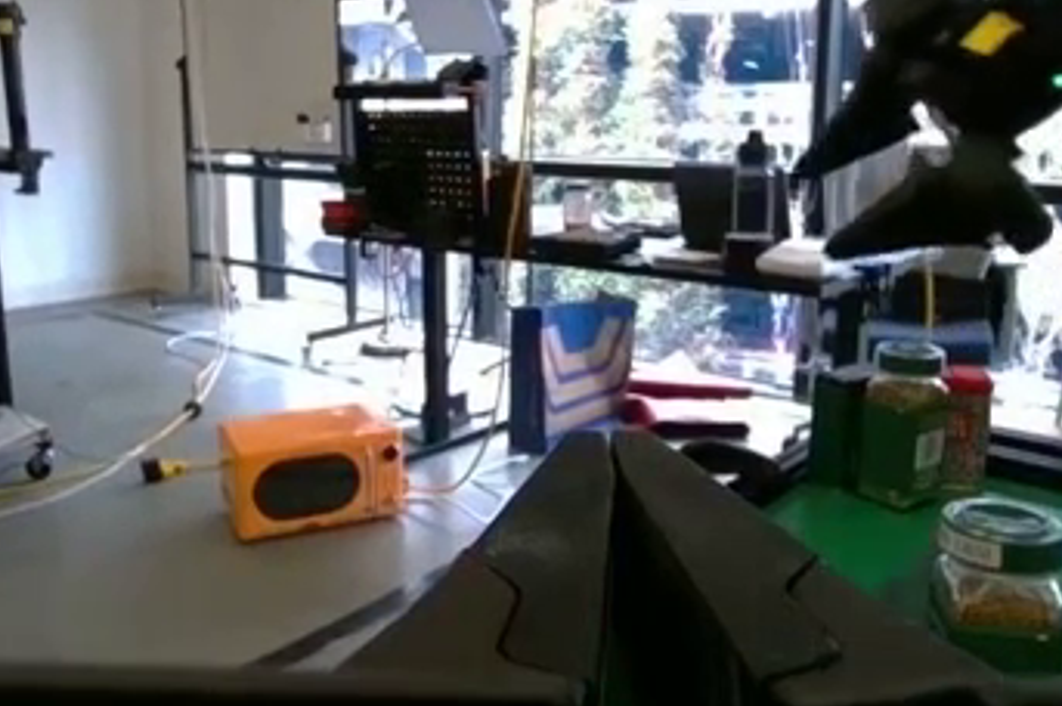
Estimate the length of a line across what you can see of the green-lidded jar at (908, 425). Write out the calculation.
Actual size ≈ 5.5 cm
Edges: (863, 419), (946, 431)
Apparent size = √((946 − 863)² + (431 − 419)²) = 84 px
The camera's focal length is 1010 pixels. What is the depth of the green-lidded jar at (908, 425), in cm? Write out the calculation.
Distance from the camera = focal length × actual size / apparent size = 1010 × 5.5 / 84 = 66.1 cm
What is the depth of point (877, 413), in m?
0.693
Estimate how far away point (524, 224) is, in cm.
249.6
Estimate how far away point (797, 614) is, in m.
0.065
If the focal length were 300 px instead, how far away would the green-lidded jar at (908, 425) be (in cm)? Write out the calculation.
Distance from the camera = focal length × actual size / apparent size = 300 × 5.5 / 84 = 19.6 cm
